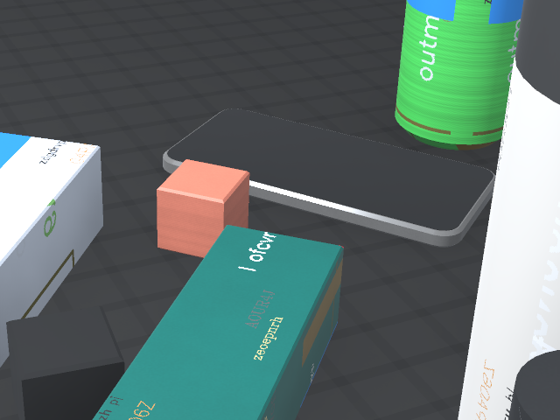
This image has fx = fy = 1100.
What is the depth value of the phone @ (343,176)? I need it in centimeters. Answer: 50.7 cm
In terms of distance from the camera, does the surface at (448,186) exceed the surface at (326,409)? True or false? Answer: true
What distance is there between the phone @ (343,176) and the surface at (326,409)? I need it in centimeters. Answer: 15.8 cm
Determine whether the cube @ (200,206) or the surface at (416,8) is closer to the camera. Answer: the cube @ (200,206)
